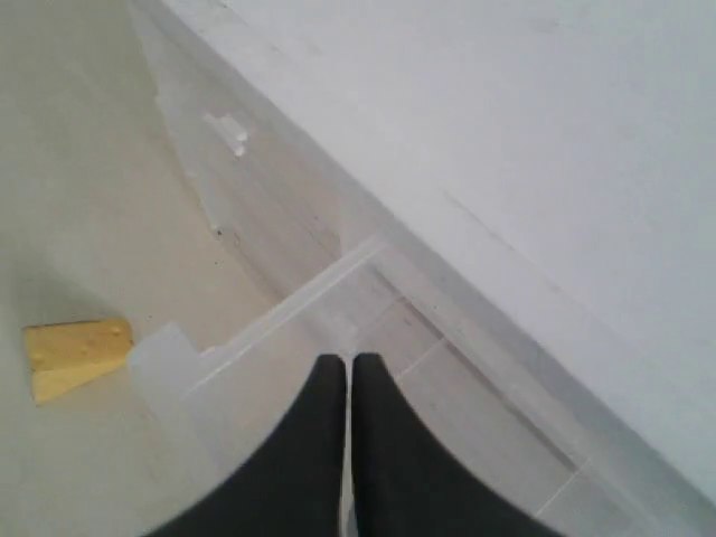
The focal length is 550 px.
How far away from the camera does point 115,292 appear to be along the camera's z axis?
0.436 m

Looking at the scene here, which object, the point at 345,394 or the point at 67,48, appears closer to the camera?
the point at 345,394

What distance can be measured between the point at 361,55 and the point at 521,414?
6.47 inches

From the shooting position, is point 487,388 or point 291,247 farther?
point 291,247

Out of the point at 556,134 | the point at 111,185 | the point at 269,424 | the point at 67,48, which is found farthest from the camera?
the point at 67,48

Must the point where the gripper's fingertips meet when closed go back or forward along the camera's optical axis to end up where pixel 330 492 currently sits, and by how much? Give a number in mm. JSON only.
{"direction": "back", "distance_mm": 52}

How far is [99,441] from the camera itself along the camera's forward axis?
0.375m

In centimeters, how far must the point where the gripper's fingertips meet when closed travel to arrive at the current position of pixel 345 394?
2.3

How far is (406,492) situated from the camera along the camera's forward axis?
0.224 ft

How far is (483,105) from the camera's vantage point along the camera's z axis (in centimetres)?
20.8

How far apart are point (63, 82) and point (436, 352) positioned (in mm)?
499

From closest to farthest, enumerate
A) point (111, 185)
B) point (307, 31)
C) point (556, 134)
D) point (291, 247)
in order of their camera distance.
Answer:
1. point (556, 134)
2. point (307, 31)
3. point (291, 247)
4. point (111, 185)

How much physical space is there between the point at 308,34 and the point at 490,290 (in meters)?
0.135

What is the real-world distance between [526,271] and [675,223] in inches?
2.12

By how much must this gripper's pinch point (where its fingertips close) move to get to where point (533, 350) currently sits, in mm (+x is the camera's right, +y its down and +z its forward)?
(51, -2, 37)

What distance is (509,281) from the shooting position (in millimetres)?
164

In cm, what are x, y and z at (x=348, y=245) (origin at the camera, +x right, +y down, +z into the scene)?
(-0.3, 0.0, 23.3)

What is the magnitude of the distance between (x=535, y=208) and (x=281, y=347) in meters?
0.271

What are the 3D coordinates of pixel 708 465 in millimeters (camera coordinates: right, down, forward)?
(86, 54, 136)

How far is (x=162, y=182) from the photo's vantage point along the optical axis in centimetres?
49.9

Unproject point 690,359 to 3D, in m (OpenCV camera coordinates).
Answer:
(0.091, 0.031, 0.152)

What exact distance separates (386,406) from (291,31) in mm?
182

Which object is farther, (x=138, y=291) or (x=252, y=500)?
(x=138, y=291)

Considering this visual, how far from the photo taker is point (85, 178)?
498 millimetres

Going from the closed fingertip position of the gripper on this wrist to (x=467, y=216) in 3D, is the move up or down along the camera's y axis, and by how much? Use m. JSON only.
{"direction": "up", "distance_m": 0.041}

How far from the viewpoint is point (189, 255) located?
1.494 feet

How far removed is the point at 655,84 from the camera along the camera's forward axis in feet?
0.702
